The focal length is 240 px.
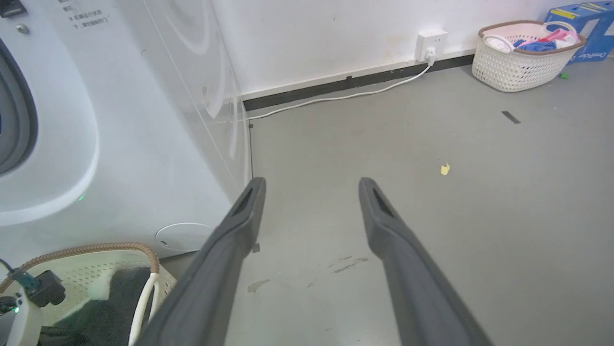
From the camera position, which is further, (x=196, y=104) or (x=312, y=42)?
(x=312, y=42)

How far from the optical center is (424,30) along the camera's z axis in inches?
31.07

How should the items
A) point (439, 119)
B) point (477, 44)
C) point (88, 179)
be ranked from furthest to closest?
point (477, 44)
point (439, 119)
point (88, 179)

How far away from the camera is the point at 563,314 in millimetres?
368

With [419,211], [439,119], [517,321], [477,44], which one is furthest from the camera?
[477,44]

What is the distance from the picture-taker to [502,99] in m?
0.754

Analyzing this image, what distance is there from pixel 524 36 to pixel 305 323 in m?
1.170

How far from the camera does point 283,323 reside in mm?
419

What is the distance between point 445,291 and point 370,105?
811 mm

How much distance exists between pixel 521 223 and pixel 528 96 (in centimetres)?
51.7

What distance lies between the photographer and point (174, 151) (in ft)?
0.977

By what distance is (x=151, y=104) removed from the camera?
0.250 m

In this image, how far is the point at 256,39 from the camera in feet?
2.348

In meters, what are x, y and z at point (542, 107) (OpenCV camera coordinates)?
(0.740, -0.194, 0.705)

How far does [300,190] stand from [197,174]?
1.027 ft

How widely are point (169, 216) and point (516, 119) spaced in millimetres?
941

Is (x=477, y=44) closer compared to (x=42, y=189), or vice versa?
(x=42, y=189)

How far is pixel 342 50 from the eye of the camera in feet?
2.571

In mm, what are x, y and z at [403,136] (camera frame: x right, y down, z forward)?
(290, -100, 694)

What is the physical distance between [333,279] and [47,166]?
48.5cm

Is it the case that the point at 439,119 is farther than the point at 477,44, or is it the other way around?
the point at 477,44

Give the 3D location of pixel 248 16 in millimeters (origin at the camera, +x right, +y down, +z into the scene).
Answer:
(-165, -441, 668)

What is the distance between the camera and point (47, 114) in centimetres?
25.3
